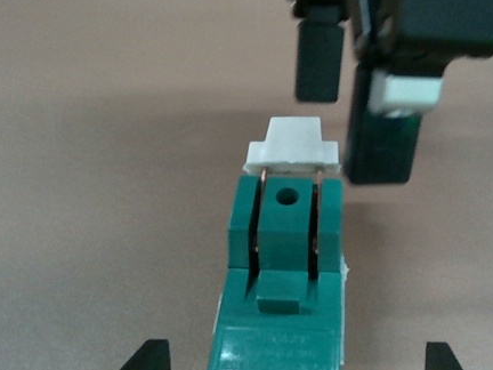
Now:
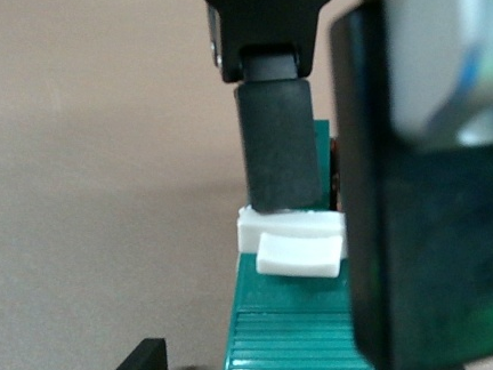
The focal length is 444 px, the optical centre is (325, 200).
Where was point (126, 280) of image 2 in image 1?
[111, 323]
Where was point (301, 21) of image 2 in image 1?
moved
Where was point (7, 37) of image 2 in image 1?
[5, 46]
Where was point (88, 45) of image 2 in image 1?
[85, 58]
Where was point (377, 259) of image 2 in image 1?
moved
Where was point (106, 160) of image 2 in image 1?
[97, 190]
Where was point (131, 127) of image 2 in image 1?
[124, 154]
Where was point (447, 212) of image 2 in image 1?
moved
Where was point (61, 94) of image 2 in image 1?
[56, 113]
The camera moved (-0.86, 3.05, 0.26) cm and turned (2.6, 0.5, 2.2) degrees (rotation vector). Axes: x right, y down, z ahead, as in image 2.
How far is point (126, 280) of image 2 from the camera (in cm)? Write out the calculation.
Match in image 1: (111, 323)
Lens distortion: small
Without the rotation = (111, 323) rotated by (-2.6, -0.5, -2.2) degrees = (108, 354)
Parallax in y = 354 - 280 = 74 px
Pixels from centre = 354 - 200 = 154 px
Depth = (focal length * move down - pixels from centre * move ahead) / parallax = (444 * 3.05 - 154 * 0.26) / 74 = (1354.2 - 40.04) / 74 = 1314.16 / 74 = 17.8 cm
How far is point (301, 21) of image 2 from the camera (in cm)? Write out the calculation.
Match in image 1: it moved, so can't triangulate
Depth by eye ~ 12.6 cm
